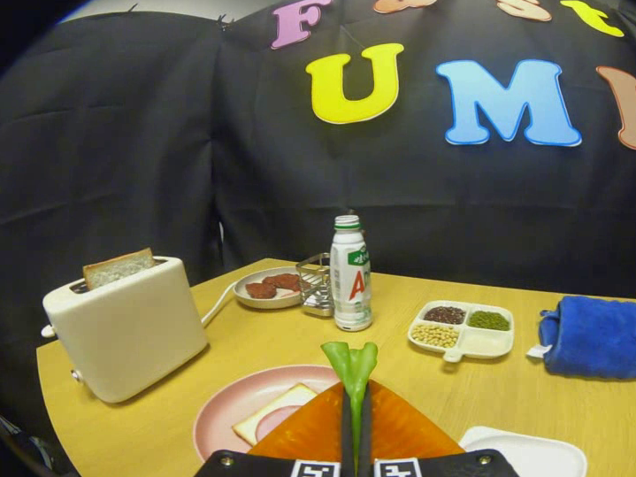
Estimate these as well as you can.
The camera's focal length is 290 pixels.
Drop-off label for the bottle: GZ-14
Q1. Estimate the distance that separates the point at (118,268) and the boxy cream toaster at (126,328).
A1. 9.6 cm

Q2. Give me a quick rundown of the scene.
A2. A wooden table is set up like a breakfast station in front of a black cloth backdrop with colorful cutout letters. On it are a toaster with bread, a plate of brown patties, a bottle, a sectioned dish, a blue cloth and a pink plate with a slice of bread. The gripper in the foreground is holding something green and leafy.

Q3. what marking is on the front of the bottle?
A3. A big red letter A

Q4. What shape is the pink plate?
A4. Round

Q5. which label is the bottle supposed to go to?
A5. The bottle goes to GZ-14.

